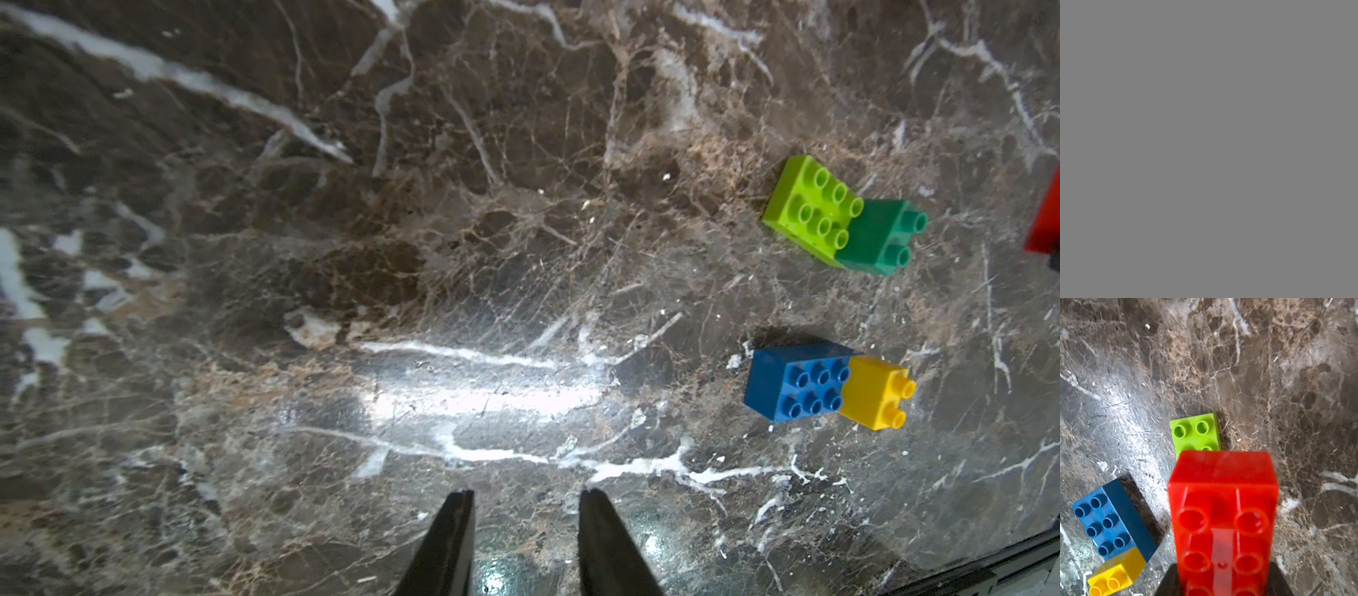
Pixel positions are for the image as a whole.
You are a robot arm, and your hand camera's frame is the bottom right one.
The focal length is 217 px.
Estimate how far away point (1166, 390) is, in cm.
15.7
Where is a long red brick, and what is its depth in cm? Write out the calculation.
Location: (1223, 526)
Opposite edges: (1174, 539), (1271, 541)
Size in pixels = √((1271 − 1174)² + (541 − 539)²) = 97 px
Real size ≈ 3.1 cm
Depth = focal length × real size / size in pixels = 217 × 3.1 / 97 = 6.9 cm
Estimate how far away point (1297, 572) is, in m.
0.168
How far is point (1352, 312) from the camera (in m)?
0.131
